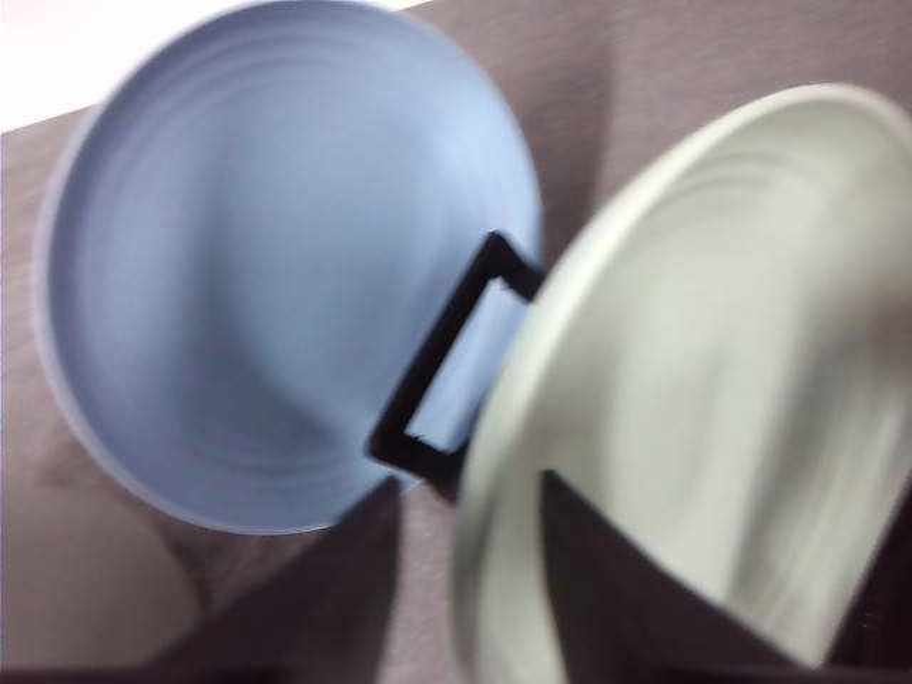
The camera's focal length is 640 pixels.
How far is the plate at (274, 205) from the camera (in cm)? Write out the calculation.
True size: about 18.9 cm
Opposite edges: (114, 475), (423, 27)
Apparent size = sqrt((423 - 114)^2 + (475 - 27)^2) = 544 px
Depth = focal length * true size / apparent size = 640 * 18.9 / 544 = 22.2 cm
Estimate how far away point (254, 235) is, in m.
0.24
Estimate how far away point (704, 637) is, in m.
0.07
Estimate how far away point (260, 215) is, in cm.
24.3
